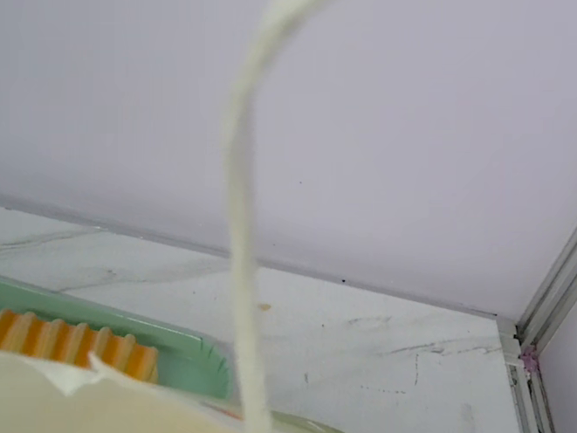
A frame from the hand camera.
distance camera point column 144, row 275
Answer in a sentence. Along the camera's viewing axis, point column 144, row 275 is 57.5cm out.
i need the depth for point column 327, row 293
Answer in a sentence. From where the picture was taken, point column 327, row 293 is about 60.4cm away.
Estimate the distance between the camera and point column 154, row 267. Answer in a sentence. As far as I can tell, point column 154, row 267 is 58.5cm from the camera.
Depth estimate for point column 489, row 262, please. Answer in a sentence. Point column 489, row 262 has a depth from the camera of 61.5cm.
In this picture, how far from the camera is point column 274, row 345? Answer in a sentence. The estimated depth of point column 274, row 345 from the camera is 54.2cm.
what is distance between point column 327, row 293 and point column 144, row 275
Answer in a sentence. The estimated distance from point column 144, row 275 to point column 327, row 293 is 17.1cm.
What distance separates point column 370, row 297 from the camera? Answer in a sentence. The distance from the camera to point column 370, row 297 is 61.3cm.
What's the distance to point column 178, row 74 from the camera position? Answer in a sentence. In camera coordinates, point column 178, row 74 has a depth of 54.6cm.
